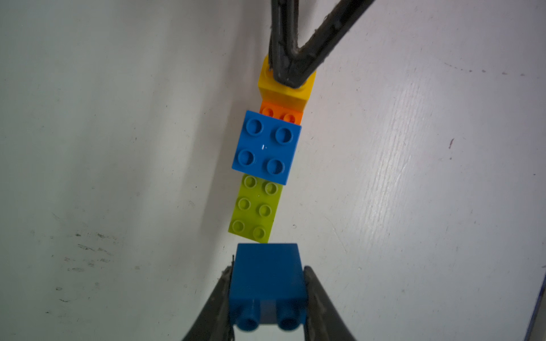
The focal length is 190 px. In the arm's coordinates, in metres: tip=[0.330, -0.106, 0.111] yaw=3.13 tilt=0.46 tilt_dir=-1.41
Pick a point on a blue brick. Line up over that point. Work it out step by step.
Blue brick: pixel (267, 283)
Going straight down, the gripper lands at: (269, 276)
Gap right in the image ≈ 0.001 m
Gap up in the image ≈ 0.006 m (measured parallel to the ground, though from here the point appears below the landing spot)
Image right, in the arm's axes = (cos(yaw), sin(yaw)) = (cos(3.13), sin(3.13)) = (-1.000, 0.012)
Image up, in the arm's axes = (-sin(yaw), cos(yaw)) = (-0.012, -1.000)
Move = gap right · image right + gap up · image up = 0.001 · (-1.000, 0.012) + 0.006 · (-0.012, -1.000) = (-0.001, -0.006) m
Goal = tip + move = (0.330, -0.106) + (-0.001, -0.006) = (0.329, -0.112) m
Length of the move = √((-0.001)² + (-0.006)²) = 0.006 m
Lined up before the move (within 0.02 m)? 0.006 < 0.02, so yes
